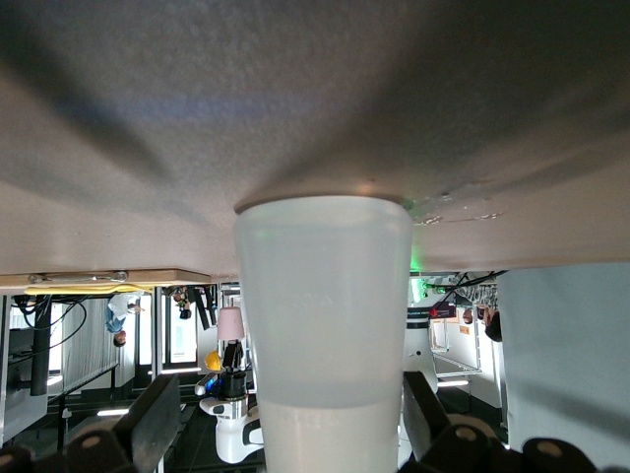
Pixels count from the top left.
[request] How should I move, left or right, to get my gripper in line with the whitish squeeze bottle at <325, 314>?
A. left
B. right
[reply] B.
